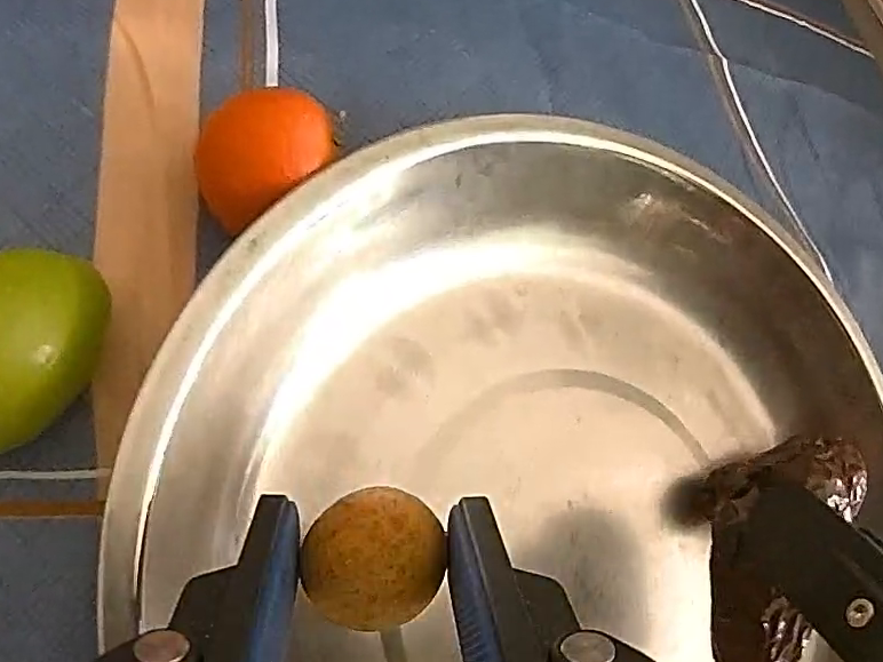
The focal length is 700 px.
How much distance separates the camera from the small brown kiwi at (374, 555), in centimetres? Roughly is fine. Somewhere near 11cm.
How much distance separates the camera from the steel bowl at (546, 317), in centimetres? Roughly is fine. Somewhere near 19cm.
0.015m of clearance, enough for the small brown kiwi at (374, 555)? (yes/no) no
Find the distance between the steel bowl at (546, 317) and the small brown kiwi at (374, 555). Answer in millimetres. It's about 101mm.
